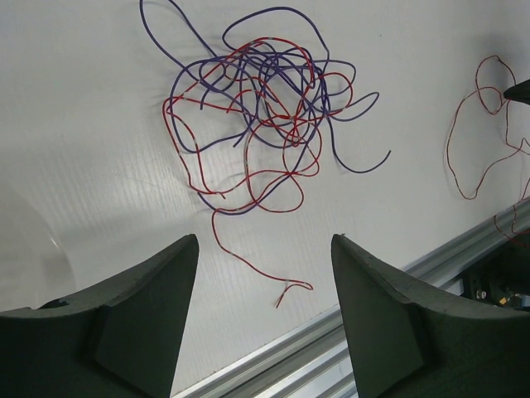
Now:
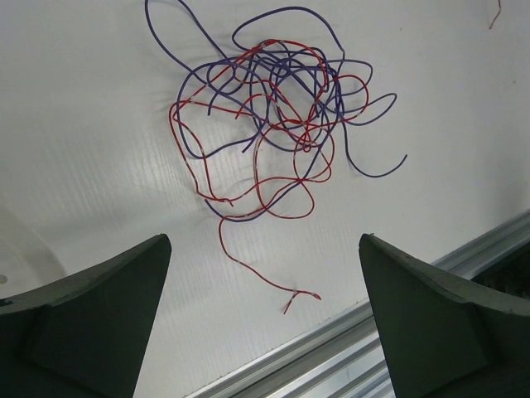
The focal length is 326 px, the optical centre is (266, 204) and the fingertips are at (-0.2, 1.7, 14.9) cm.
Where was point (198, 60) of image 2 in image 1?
[190, 58]
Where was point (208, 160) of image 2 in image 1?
[201, 154]
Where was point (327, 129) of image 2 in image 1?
[314, 124]
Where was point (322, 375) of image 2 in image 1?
[315, 371]
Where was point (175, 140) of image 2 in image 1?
[169, 134]
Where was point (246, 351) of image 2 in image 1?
[239, 346]
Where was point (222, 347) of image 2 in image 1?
[215, 341]
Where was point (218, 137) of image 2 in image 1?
[209, 132]
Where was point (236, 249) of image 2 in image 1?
[229, 241]
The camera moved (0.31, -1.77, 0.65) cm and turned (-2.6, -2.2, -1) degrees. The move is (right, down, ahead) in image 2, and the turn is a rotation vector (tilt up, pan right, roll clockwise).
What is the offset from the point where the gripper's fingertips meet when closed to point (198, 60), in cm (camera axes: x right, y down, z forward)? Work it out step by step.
Same point in image 1: (190, 58)
Lens distortion: small
Without the rotation = (190, 58) rotated by (2.6, 2.2, 1) degrees = (204, 40)
Disparity in y = 40 - 60 = -20 px
Pixels from centre = 40 - 204 = -164 px
Depth = (focal length · move down - pixels from centre · move ahead) / disparity = (326 · (-1.77) - (-164) · 0.65) / (-20) = (-577.02 - (-106.6)) / (-20) = -470.42 / (-20) = 23.5 cm
Right of the camera ≈ -5.0 cm
Down from the camera ≈ -10.5 cm
From the fingertips = (right, down, depth) - fingertips = (-5.0, -10.5, 23.5) - (-0.2, 1.7, 14.9) = (-4.8, -12.2, 8.6) cm
Between the fingers? no
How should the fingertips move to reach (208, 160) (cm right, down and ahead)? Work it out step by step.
Same point in image 1: (201, 154)
Lens distortion: small
Without the rotation = (201, 154) rotated by (2.6, 2.2, 1) degrees = (214, 138)
Disparity in y = 138 - 160 = -22 px
Pixels from centre = 138 - 204 = -66 px
Depth = (focal length · move down - pixels from centre · move ahead) / disparity = (326 · (-1.77) - (-66) · 0.65) / (-22) = (-577.02 - (-42.9)) / (-22) = -534.12 / (-22) = 24.3 cm
Right of the camera = (x - centre x) · depth / focal length = (208 - 266) · 24.3 / 326 = -4.3 cm
Down from the camera = (y - centre y) · depth / focal length = (160 - 204) · 24.3 / 326 = -3.3 cm
From the fingertips = (right, down, depth) - fingertips = (-4.3, -3.3, 24.3) - (-0.2, 1.7, 14.9) = (-4.1, -5.0, 9.4) cm
Between the fingers? no
